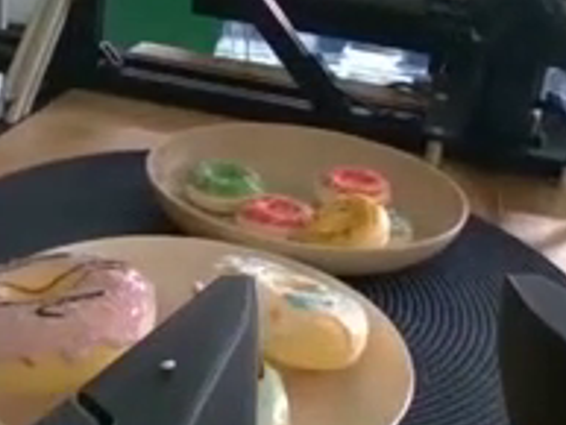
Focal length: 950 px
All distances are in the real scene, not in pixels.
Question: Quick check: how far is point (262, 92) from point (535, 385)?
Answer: roughly 28.9 inches

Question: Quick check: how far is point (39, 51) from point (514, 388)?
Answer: roughly 26.4 inches

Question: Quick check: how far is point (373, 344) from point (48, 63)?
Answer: roughly 16.2 inches

